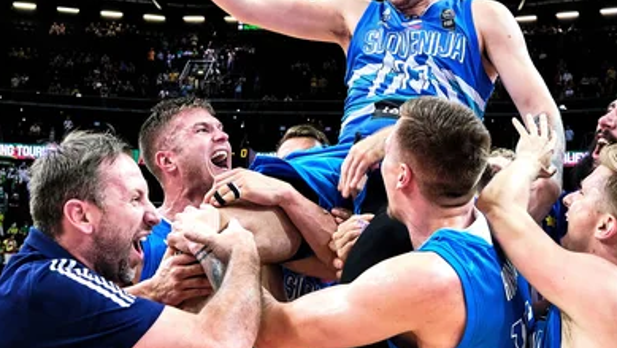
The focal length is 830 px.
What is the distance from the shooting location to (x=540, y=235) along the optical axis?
8.17ft

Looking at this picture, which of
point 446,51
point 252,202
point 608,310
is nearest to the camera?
point 608,310

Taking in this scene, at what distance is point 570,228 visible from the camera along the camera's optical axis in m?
2.80

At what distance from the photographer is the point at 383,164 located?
2.82 metres

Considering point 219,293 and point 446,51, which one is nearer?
point 219,293

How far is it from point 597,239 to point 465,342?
1.93ft

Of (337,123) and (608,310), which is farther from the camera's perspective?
(337,123)

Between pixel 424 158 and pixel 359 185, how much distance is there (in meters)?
0.55

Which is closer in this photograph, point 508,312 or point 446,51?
point 508,312

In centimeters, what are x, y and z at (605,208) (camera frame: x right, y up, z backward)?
(94, -11, -260)

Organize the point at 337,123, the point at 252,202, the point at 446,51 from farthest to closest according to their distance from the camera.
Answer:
the point at 337,123
the point at 446,51
the point at 252,202

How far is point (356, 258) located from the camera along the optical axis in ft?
9.61

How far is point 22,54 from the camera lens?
38040 mm

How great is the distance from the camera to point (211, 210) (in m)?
2.88

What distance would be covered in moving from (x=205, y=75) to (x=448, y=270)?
34.4m

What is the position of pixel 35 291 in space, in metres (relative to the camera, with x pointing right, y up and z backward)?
(-0.86, -0.37, -2.65)

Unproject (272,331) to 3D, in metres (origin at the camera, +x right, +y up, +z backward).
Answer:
(-0.11, -0.48, -2.52)

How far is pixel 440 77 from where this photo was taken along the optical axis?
3558mm

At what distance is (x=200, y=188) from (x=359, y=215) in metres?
1.22

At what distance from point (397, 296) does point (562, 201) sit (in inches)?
65.2

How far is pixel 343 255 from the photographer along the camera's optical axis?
3.06 m

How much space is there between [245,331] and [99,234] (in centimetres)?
80

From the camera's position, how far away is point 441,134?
2564 mm
